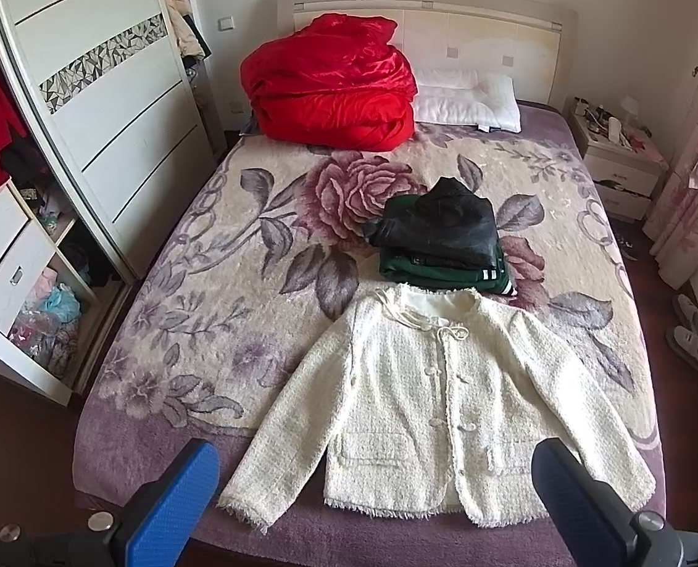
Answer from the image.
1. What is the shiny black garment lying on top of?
Dark green folded clothing
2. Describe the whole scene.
This is a bedroom seen from the foot of a bed, with two blue and black gripper fingers at the bottom of the view. The bed has a floral cover and holds bright red bedding, a white pillow, some clothes in a pile and a cream jacket laid out flat. A white wardrobe with an open section stands on the left, and a cluttered bedside table is on the right.
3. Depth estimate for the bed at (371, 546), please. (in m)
0.65 m
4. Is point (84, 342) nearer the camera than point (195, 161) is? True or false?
true
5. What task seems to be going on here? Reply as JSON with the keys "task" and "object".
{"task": "folding clothes", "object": "cream jacket"}
